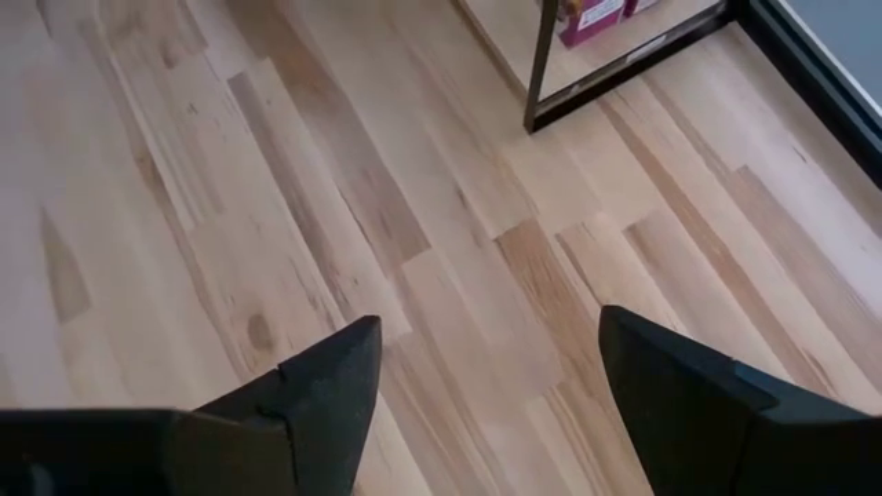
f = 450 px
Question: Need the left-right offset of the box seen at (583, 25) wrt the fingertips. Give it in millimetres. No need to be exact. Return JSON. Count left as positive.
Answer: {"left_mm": -82}

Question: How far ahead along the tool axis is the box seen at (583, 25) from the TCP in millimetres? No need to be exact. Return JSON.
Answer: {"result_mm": 248}

